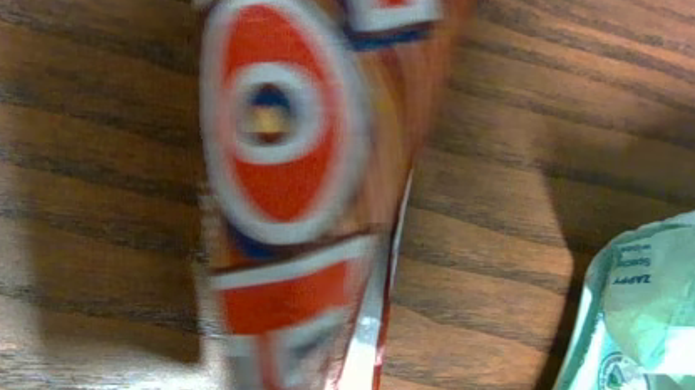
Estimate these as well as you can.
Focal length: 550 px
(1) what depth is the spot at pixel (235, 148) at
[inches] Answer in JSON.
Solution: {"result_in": 2.5}
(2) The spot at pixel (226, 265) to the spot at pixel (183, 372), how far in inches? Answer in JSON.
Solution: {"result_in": 1.7}
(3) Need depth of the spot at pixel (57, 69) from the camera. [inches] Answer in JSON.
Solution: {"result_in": 3.3}
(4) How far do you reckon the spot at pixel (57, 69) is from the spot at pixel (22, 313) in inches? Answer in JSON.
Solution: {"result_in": 1.7}
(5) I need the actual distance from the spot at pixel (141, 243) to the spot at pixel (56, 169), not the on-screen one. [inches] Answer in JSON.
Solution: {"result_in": 0.7}
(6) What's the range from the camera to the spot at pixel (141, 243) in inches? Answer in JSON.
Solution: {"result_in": 3.6}
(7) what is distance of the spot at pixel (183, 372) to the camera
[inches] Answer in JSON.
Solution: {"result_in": 3.9}
